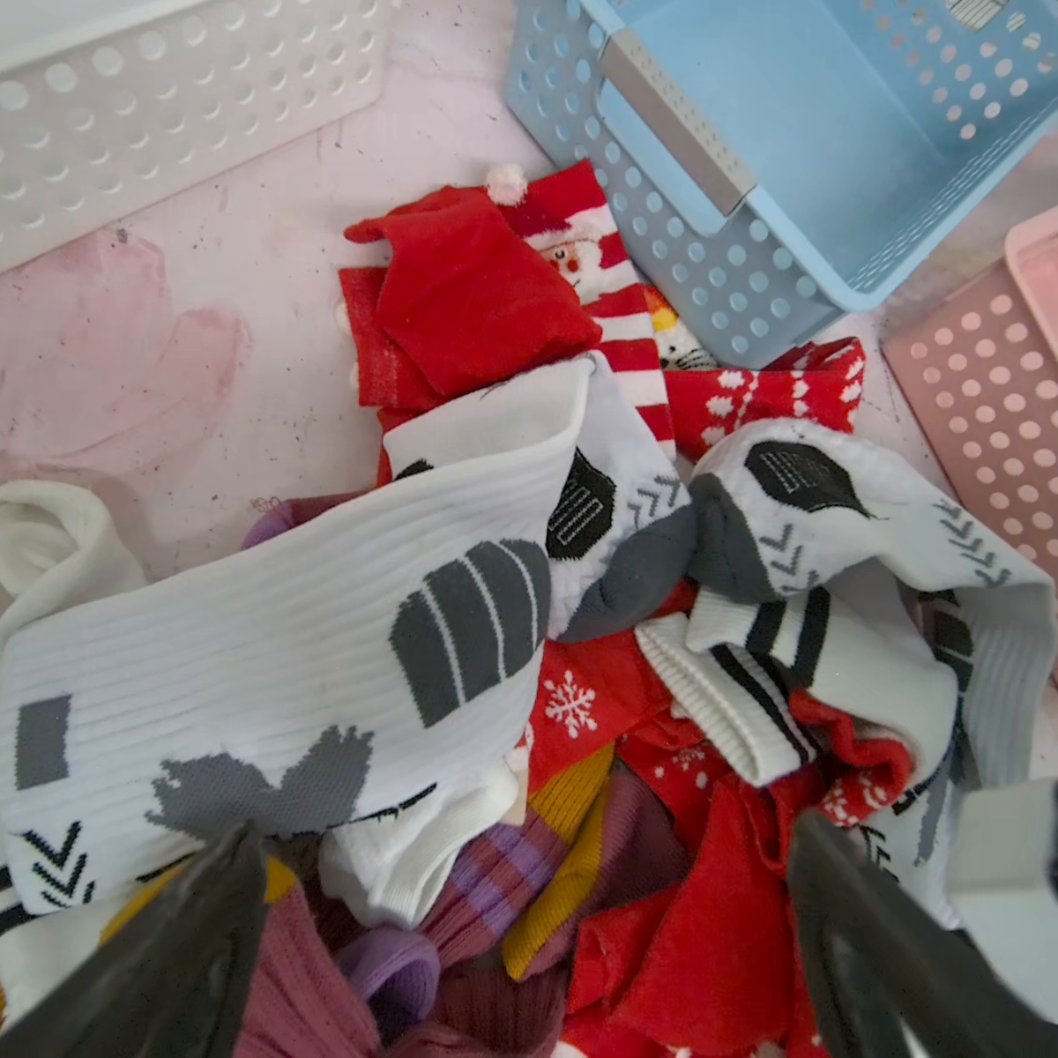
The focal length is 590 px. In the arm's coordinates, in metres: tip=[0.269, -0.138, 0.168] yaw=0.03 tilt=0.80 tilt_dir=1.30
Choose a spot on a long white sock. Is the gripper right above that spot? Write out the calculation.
Long white sock: at (307, 681)
Spot straight below the gripper: (445, 786)
Gap right in the picture ≈ -0.039 m
Gap up in the picture ≈ 0.027 m
Picture right, in the arm's axes = (cos(yaw), sin(yaw)) = (cos(0.03), sin(0.03)) = (1.000, 0.030)
Picture up, in the arm's axes = (-sin(yaw), cos(yaw)) = (-0.030, 1.000)
Move = gap right · picture right + gap up · picture up = -0.039 · (1.000, 0.030) + 0.027 · (-0.030, 1.000) = (-0.040, 0.026) m
Target = tip + move = (0.269, -0.138) + (-0.040, 0.026) = (0.229, -0.112) m
Distance to move = √((-0.040)² + 0.026²) = 0.048 m
Lined up (within 0.02 m)? 0.048 ≥ 0.02, so no
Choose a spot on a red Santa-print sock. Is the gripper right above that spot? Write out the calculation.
Red Santa-print sock: at (725, 398)
Spot straight below the gripper: (445, 786)
Gap right in the picture ≈ 0.140 m
Gap up in the picture ≈ 0.155 m
Picture right, in the arm's axes = (cos(yaw), sin(yaw)) = (cos(0.03), sin(0.03)) = (1.000, 0.030)
Picture up, in the arm's axes = (-sin(yaw), cos(yaw)) = (-0.030, 1.000)
Move = gap right · picture right + gap up · picture up = 0.140 · (1.000, 0.030) + 0.155 · (-0.030, 1.000) = (0.135, 0.159) m
Target = tip + move = (0.269, -0.138) + (0.135, 0.159) = (0.404, 0.021) m
Distance to move = √(0.135² + 0.159²) = 0.209 m
Lined up (within 0.02 m)? 0.209 ≥ 0.02, so no
